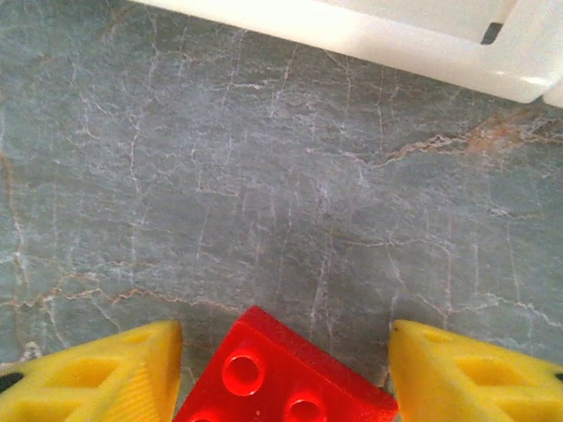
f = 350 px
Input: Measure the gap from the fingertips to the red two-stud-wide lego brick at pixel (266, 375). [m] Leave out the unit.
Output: 0.018
